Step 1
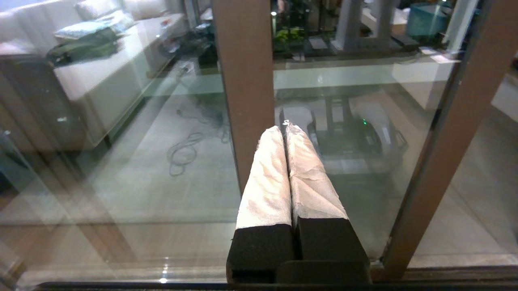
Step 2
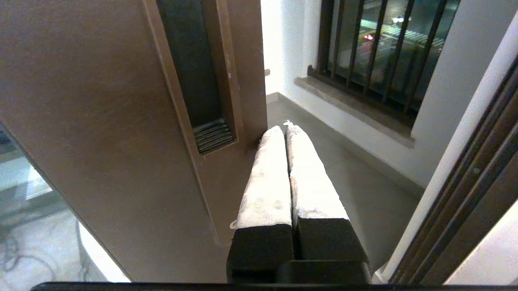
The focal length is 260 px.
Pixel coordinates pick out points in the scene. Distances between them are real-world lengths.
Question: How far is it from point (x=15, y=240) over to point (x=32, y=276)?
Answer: about 24.7 centimeters

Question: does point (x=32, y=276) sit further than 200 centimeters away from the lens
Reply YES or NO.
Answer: NO

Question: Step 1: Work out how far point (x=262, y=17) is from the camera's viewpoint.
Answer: about 34.7 centimeters

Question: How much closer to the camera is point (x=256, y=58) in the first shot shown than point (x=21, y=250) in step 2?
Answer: 84.2 centimeters

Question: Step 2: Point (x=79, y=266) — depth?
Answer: about 116.2 centimeters

